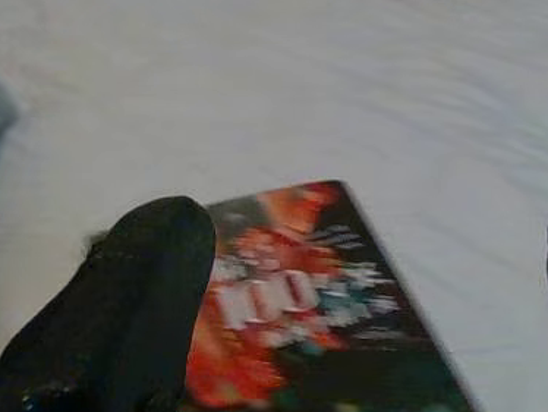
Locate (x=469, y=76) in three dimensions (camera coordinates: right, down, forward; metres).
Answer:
(0.157, -0.103, 0.469)

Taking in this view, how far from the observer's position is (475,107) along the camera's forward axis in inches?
17.18

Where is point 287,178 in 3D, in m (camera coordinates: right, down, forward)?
(0.009, -0.016, 0.364)

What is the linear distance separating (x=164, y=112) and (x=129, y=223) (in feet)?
1.070

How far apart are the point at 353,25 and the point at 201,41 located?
13.5 cm

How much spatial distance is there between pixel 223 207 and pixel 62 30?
0.257 m

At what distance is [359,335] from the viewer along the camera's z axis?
27.0 cm

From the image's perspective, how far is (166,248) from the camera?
82 millimetres

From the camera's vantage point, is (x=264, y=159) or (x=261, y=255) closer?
(x=261, y=255)

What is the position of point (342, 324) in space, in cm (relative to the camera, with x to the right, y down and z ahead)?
(3.1, 5.4, 27.3)

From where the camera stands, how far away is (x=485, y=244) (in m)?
0.333

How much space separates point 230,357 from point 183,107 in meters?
0.207

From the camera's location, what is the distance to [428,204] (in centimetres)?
35.4

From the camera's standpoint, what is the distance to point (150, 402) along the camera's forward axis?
7.4cm

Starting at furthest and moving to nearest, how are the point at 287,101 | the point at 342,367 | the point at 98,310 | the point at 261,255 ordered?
the point at 287,101
the point at 261,255
the point at 342,367
the point at 98,310

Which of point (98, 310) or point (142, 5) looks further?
point (142, 5)

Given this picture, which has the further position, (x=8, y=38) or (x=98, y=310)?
(x=8, y=38)

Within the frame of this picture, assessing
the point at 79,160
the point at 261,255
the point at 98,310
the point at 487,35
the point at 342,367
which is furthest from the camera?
the point at 487,35

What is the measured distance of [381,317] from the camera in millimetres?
277

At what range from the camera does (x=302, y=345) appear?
0.265 meters

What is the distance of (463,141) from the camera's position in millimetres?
404

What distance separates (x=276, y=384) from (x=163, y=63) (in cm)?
28.5

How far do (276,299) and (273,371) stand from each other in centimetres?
3.6
